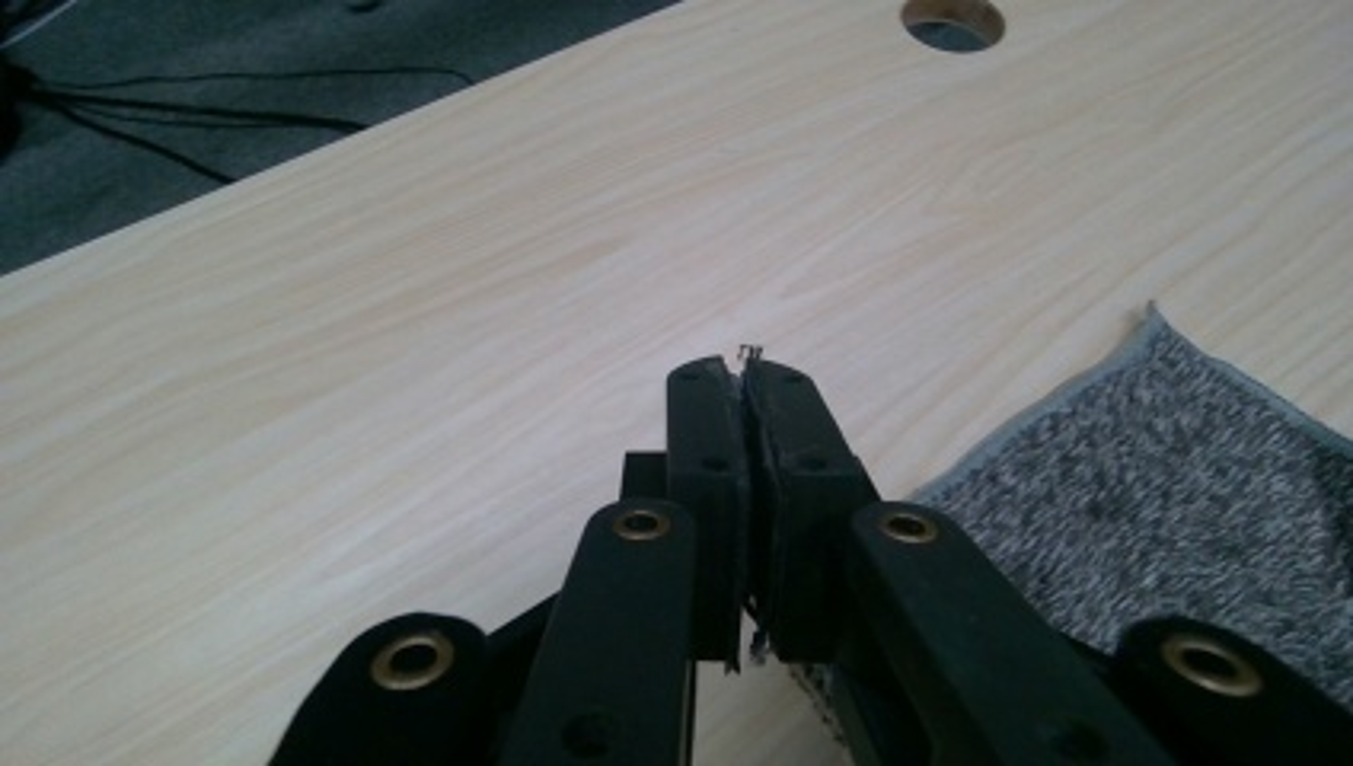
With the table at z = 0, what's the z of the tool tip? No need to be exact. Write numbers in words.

Eleven centimetres.

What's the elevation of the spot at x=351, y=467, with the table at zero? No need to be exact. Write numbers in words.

Zero centimetres.

